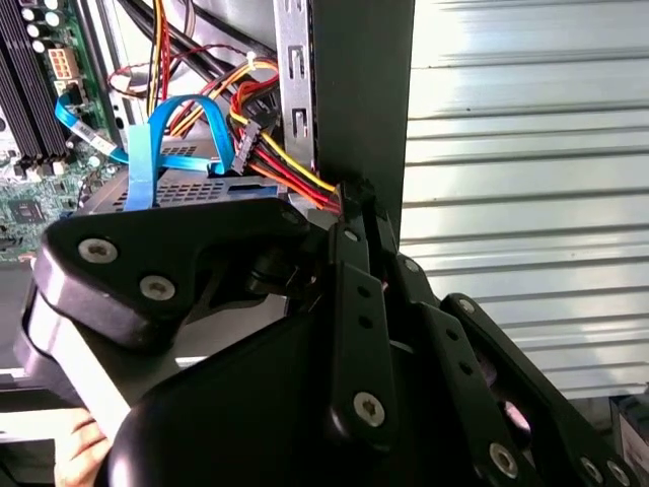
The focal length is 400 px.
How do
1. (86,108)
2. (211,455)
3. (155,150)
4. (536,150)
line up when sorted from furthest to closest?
(536,150)
(86,108)
(155,150)
(211,455)

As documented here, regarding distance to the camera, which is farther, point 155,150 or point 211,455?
point 155,150

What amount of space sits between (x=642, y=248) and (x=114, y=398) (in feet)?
1.633

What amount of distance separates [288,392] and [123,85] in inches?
11.43

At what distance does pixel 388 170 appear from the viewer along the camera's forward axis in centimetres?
16.6

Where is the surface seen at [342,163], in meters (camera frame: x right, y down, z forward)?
(0.008, -0.032, 0.164)

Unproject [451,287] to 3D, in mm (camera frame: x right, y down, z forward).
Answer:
(135, 49, 422)

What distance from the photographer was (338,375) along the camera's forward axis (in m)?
0.069

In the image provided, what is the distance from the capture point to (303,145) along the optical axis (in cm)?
16.3

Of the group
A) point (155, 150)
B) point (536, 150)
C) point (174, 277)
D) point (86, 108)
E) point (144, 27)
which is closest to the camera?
point (174, 277)

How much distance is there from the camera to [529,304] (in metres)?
0.439

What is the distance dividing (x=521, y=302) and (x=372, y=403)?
1.397 ft

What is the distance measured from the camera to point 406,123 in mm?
157

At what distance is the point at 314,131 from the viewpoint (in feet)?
0.529

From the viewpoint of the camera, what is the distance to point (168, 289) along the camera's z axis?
7.4cm

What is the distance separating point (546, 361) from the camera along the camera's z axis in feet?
1.589

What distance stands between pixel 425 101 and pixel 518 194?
0.424 feet

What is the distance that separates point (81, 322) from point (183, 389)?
2.4 centimetres

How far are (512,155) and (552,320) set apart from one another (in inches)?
8.43

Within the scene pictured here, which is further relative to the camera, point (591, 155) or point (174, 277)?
point (591, 155)

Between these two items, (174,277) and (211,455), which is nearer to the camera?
(211,455)

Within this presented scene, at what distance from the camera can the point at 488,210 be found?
377 millimetres

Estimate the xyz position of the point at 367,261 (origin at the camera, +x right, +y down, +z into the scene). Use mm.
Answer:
(13, 6, 116)
